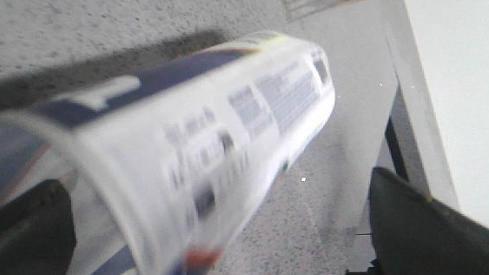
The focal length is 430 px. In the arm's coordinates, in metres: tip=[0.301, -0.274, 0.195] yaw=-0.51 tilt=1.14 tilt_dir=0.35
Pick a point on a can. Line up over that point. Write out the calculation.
Can: at (203, 145)
Spot straight below the gripper: (196, 233)
Gap right in the picture ≈ 0.001 m
Gap up in the picture ≈ 0.026 m
Picture right, in the arm's axes = (cos(yaw), sin(yaw)) = (cos(-0.51), sin(-0.51)) = (0.873, -0.488)
Picture up, in the arm's axes = (-sin(yaw), cos(yaw)) = (0.488, 0.873)
Move = gap right * picture right + gap up * picture up = 0.001 * (0.873, -0.488) + 0.026 * (0.488, 0.873) = (0.014, 0.022) m
Goal = tip + move = (0.301, -0.274) + (0.014, 0.022) = (0.315, -0.252) m
Length of the move = sqrt(0.014^2 + 0.022^2) = 0.026 m
Lined up before moving (within 0.02 m)? 0.026 >= 0.02, so no
